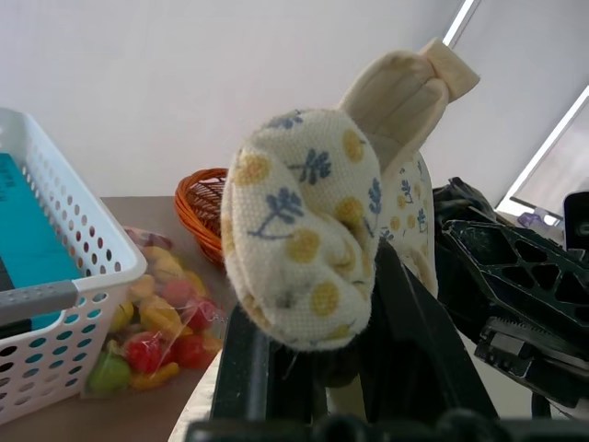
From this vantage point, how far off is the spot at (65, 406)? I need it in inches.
Along the camera's viewing axis, the spot at (65, 406) is 10.3 in out.
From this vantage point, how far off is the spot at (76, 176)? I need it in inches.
Along the camera's viewing axis, the spot at (76, 176) is 11.6 in out.
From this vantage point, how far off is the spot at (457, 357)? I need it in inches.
Along the camera's viewing axis, the spot at (457, 357) is 2.4 in out.
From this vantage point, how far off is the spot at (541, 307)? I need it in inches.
Along the camera's viewing axis, the spot at (541, 307) is 4.4 in out.
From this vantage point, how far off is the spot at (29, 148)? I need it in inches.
Along the camera's viewing axis, the spot at (29, 148) is 13.5 in out.
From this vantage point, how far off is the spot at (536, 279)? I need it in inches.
Along the camera's viewing axis, the spot at (536, 279) is 4.5 in out.
